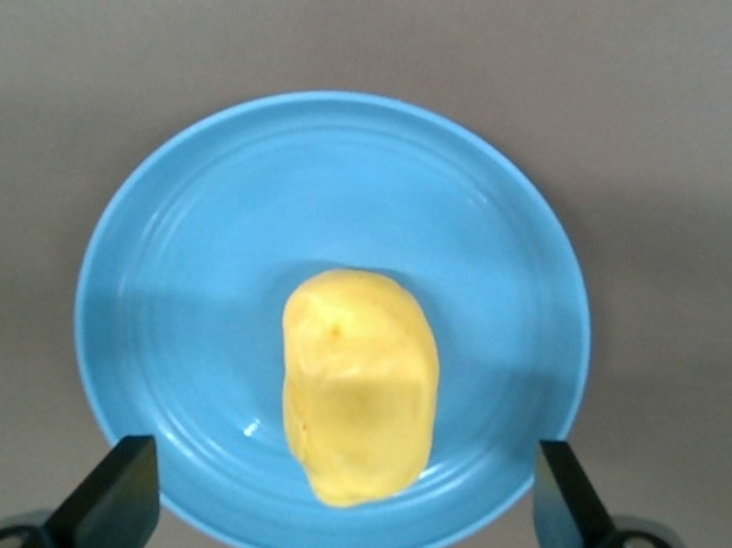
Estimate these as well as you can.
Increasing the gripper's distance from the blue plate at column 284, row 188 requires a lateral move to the right.
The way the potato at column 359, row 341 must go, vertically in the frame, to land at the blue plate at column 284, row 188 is up.
